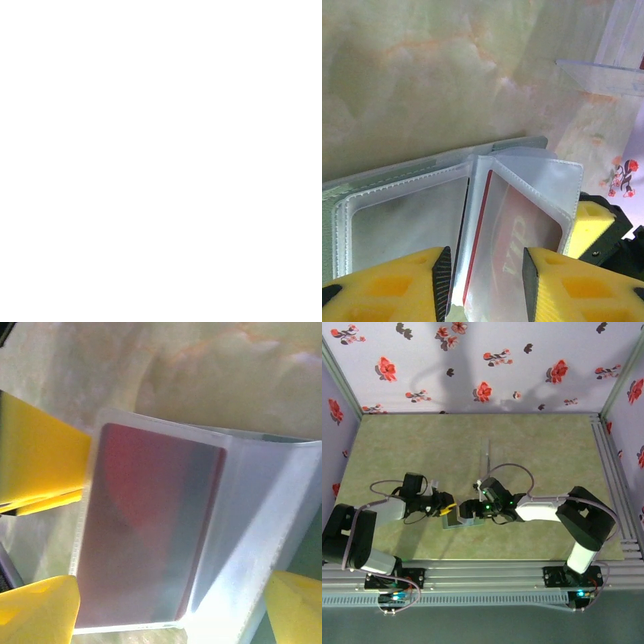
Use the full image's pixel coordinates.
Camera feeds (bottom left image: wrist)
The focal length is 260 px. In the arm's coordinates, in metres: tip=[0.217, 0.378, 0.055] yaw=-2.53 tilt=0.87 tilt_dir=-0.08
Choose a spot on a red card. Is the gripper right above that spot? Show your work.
Red card: at (146, 524)
Spot straight below the gripper: (223, 566)
Error right in the image: about -0.012 m
Error up in the image: about 0.022 m
Image right, in the arm's axes = (cos(yaw), sin(yaw)) = (cos(-2.53), sin(-2.53)) = (-0.819, -0.574)
Image up, in the arm's axes = (-sin(yaw), cos(yaw)) = (0.574, -0.819)
Move = error right * image right + error up * image up = -0.012 * (-0.819, -0.574) + 0.022 * (0.574, -0.819) = (0.022, -0.011) m
Goal = tip + move = (0.217, 0.378) + (0.022, -0.011) = (0.239, 0.367) m
Length of the move = sqrt(0.022^2 + (-0.011)^2) = 0.025 m
Lined up (within 0.02 m)? 0.025 >= 0.02, so no
